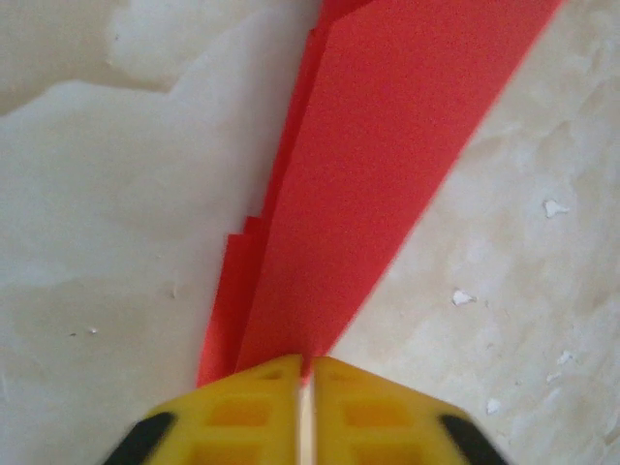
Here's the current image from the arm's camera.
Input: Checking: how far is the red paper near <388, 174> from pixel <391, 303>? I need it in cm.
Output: 4.0 centimeters
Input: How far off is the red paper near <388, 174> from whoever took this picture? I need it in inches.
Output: 3.5 inches
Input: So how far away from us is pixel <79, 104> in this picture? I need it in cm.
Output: 6.5 centimeters
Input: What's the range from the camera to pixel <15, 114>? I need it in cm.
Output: 6.2 centimeters
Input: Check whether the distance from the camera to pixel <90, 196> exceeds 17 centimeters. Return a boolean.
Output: false
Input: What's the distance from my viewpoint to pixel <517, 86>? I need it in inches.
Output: 4.6 inches
